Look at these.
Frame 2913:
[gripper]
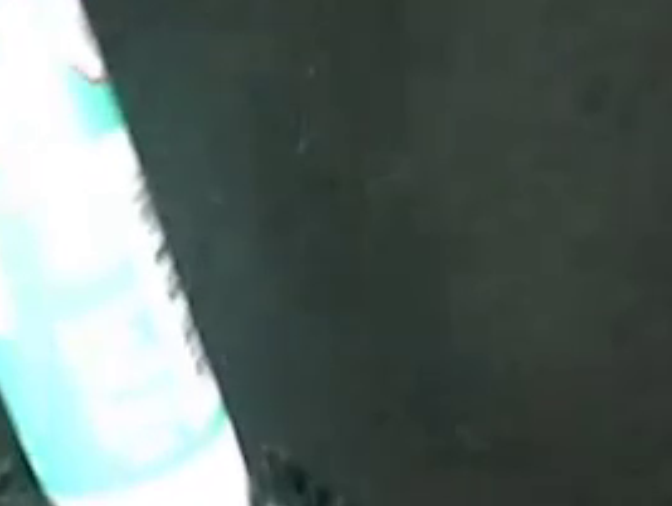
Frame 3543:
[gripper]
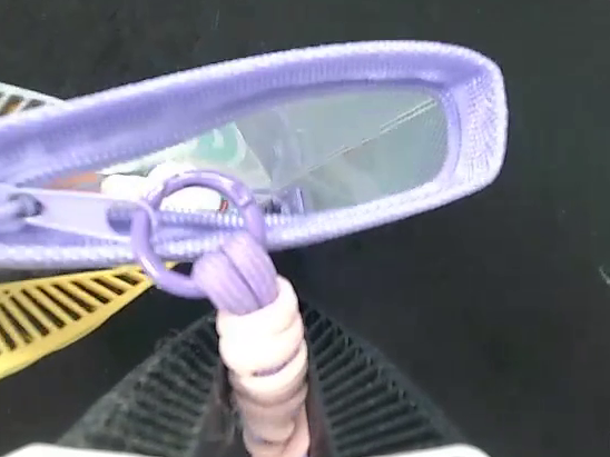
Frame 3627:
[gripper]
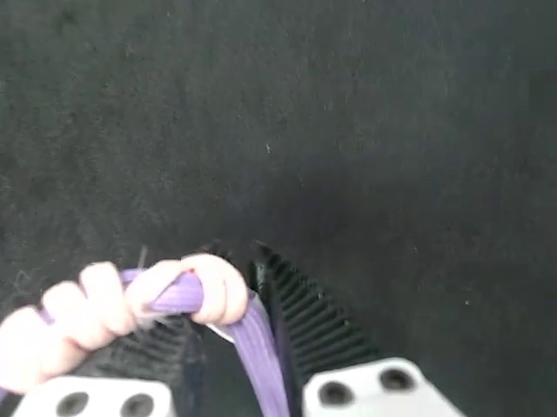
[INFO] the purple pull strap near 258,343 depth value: 0.11 m
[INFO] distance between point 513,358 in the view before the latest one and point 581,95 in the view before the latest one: 0.18 m
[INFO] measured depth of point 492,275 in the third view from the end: 0.21 m
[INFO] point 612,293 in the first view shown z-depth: 0.21 m
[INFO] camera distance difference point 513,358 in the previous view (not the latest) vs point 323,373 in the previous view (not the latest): 0.22 m
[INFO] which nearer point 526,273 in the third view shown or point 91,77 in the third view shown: point 91,77 in the third view shown
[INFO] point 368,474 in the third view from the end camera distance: 0.21 m
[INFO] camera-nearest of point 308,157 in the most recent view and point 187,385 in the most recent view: point 187,385 in the most recent view
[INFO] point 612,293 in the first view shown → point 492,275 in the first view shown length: 0.02 m
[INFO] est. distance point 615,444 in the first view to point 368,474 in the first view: 0.05 m
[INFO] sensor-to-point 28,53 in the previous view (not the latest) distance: 0.29 m
